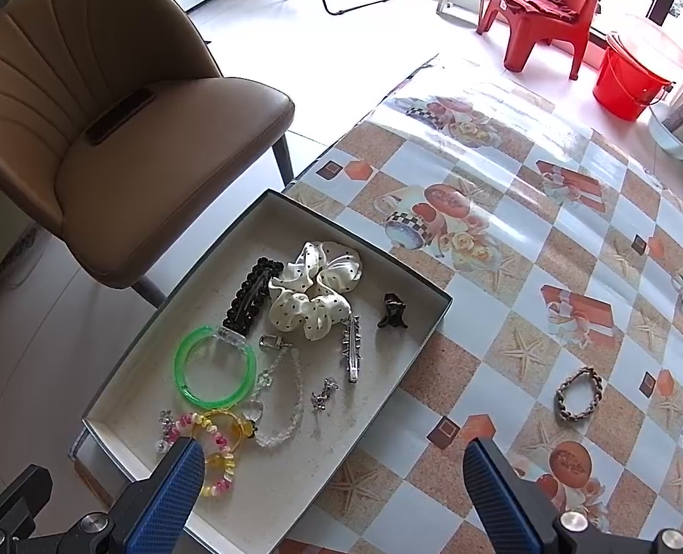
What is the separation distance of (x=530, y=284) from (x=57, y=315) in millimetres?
1250

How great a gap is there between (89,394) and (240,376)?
85.0 cm

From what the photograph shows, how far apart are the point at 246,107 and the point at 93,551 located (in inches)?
29.17

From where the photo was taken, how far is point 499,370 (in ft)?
1.096

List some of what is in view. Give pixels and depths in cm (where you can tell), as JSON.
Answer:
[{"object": "table", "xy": [566, 212], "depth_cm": 41.1}, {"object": "black beaded hair clip", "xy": [251, 293], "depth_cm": 35.9}, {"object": "tan chair", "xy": [102, 129], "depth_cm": 68.1}, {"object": "green bangle", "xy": [214, 368]}, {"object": "silver hair pin", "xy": [353, 349], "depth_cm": 33.3}, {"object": "clear bead chain", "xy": [283, 409]}]

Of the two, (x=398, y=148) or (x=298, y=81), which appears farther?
(x=298, y=81)

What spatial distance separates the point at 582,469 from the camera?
288 mm

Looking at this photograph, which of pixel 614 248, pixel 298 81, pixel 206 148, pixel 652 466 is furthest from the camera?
pixel 298 81

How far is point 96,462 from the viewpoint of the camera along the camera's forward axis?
29.7cm

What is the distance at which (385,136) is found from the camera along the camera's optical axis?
0.461 metres

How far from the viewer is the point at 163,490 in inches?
3.32

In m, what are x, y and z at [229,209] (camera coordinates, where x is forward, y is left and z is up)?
(1.112, 0.326, 0.204)

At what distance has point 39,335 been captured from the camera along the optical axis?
37.98 inches

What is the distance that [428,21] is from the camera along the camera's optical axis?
1606mm

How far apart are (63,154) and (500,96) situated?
0.857 meters

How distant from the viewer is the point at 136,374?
1.091ft

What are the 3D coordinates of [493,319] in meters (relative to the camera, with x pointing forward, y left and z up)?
(0.356, -0.147, -0.038)
